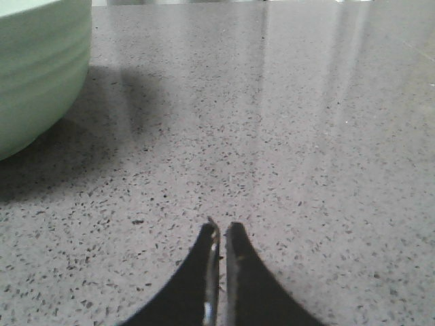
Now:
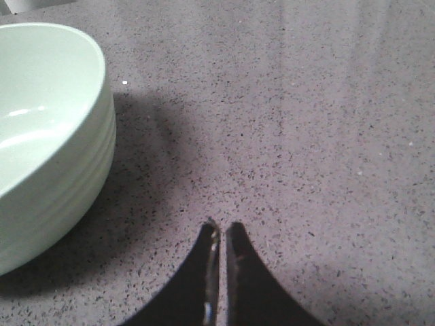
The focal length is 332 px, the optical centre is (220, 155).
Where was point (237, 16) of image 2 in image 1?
[221, 27]
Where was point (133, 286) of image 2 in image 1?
[81, 204]
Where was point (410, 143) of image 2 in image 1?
[375, 116]
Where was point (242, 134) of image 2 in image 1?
[215, 101]
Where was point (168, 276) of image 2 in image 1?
[122, 198]
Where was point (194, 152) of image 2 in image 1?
[165, 110]
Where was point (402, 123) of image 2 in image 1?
[367, 103]
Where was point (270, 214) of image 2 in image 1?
[235, 158]
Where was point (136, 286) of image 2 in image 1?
[85, 205]
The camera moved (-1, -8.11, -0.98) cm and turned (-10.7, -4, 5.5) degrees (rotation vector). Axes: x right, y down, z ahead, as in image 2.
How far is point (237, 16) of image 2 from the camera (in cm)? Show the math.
Match in image 1: (221, 27)
Lens distortion: small
Without the rotation = (221, 27) rotated by (10.7, 4, -5.5) degrees = (229, -52)
Disparity in y = -52 − 16 = -68 px
Pixels from centre = -52 − 155 = -207 px
Depth = (focal length × move down − pixels from centre × move ahead) ÷ disparity = (332 × (-8.11) − (-207) × (-0.98)) ÷ (-68) = (-2692.52 − 202.86) ÷ (-68) = -2895.38 ÷ (-68) = 42.6 cm
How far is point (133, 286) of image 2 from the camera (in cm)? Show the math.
Match in image 1: (81, 204)
Lens distortion: small
Without the rotation = (81, 204) rotated by (10.7, 4, -5.5) degrees = (111, 153)
Disparity in y = 153 − 286 = -133 px
Pixels from centre = 153 − 155 = -2 px
Depth = (focal length × move down − pixels from centre × move ahead) ÷ disparity = (332 × (-8.11) − (-2) × (-0.98)) ÷ (-133) = (-2692.52 − 1.96) ÷ (-133) = -2694.48 ÷ (-133) = 20.3 cm
